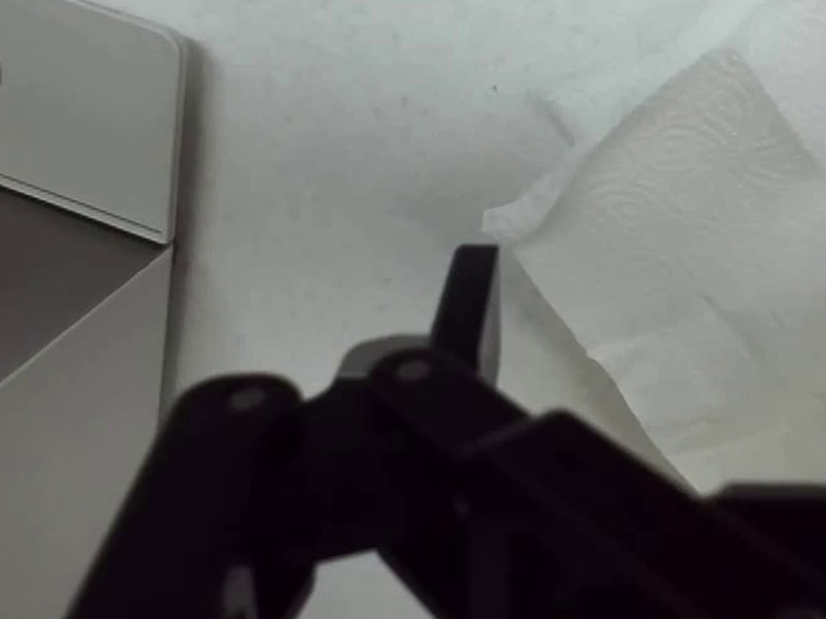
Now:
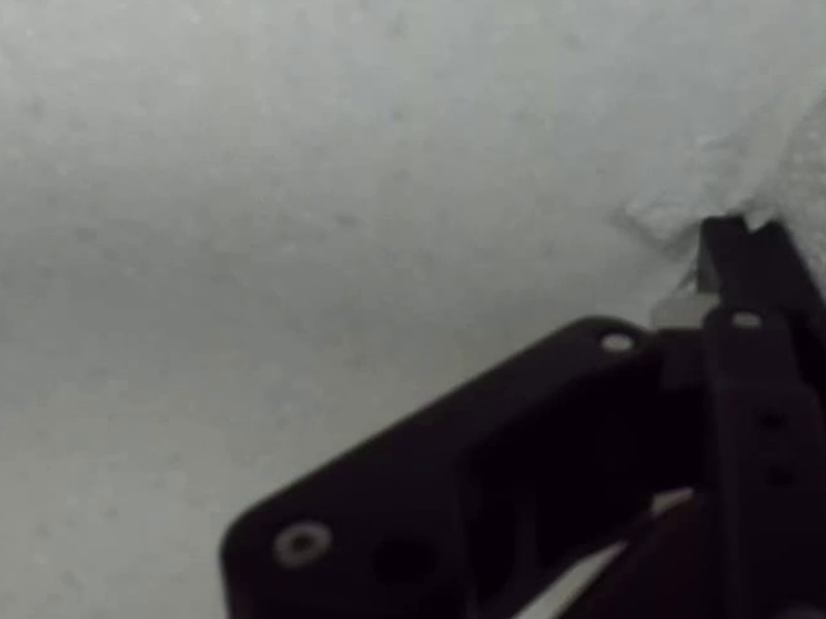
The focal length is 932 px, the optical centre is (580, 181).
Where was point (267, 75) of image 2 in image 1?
[708, 28]
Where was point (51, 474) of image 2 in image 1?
[531, 215]
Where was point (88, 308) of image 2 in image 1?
[577, 131]
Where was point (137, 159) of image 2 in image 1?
[626, 60]
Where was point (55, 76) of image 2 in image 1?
[593, 13]
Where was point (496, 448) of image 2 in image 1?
on the gripper
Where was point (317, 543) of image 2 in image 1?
on the gripper
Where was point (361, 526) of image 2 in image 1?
on the gripper
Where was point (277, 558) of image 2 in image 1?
on the gripper
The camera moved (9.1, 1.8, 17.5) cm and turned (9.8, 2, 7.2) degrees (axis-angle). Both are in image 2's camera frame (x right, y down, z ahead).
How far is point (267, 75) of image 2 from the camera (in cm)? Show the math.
In image 1: (708, 28)
Lens distortion: small
Corrected for the turn = (708, 28) rotated by (-9.8, -2, -7.2) degrees = (664, 176)
Parallax in x = 664 - 267 = 397 px
Pixels from centre = 664 - 580 = 84 px
Depth = (focal length × move right - pixels from centre × move ahead) / parallax = (932 × 9.1 - 84 × 17.5) / 397 = (8481.2 - 1470) / 397 = 7011.2 / 397 = 17.7 cm
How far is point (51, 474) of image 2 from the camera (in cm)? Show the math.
In image 1: (531, 215)
Lens distortion: small
Corrected for the turn = (531, 215) rotated by (-9.8, -2, -7.2) degrees = (512, 385)
Parallax in x = 512 - 51 = 461 px
Pixels from centre = 512 - 580 = -68 px
Depth = (focal length × move right - pixels from centre × move ahead) / parallax = (932 × 9.1 - (-68) × 17.5) / 461 = (8481.2 - (-1190)) / 461 = 9671.2 / 461 = 21.0 cm
